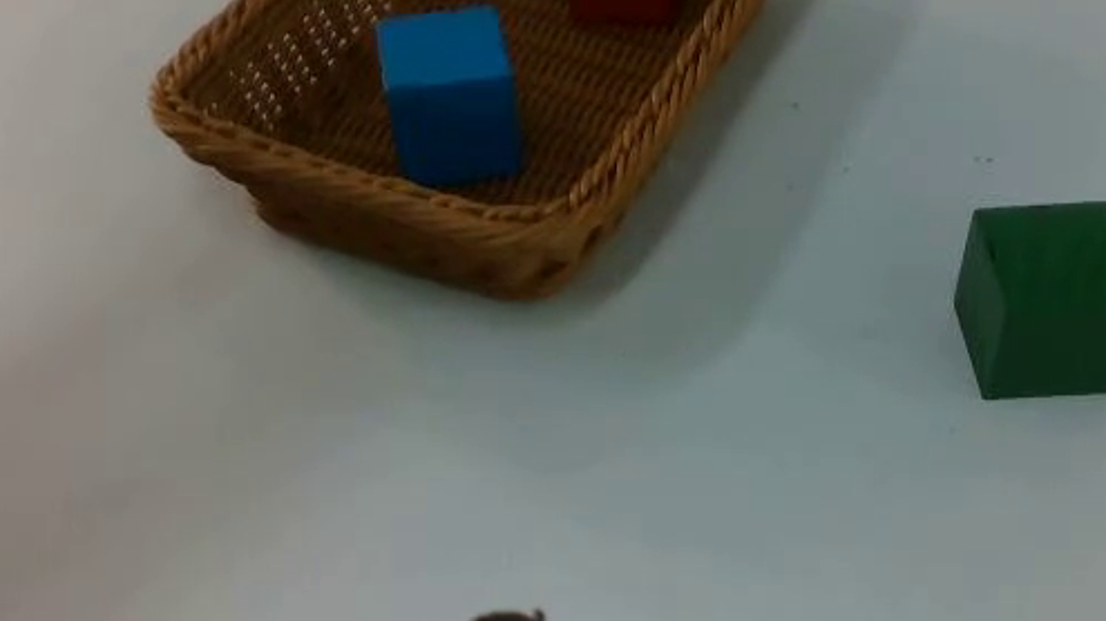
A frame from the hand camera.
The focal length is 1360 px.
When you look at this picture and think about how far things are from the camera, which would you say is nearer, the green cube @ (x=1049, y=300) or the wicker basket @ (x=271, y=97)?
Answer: The green cube
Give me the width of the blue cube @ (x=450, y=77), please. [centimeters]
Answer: 4.8 centimeters
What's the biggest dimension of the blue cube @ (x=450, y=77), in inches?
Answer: 2.7 inches
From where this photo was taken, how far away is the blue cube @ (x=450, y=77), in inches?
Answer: 20.7 inches
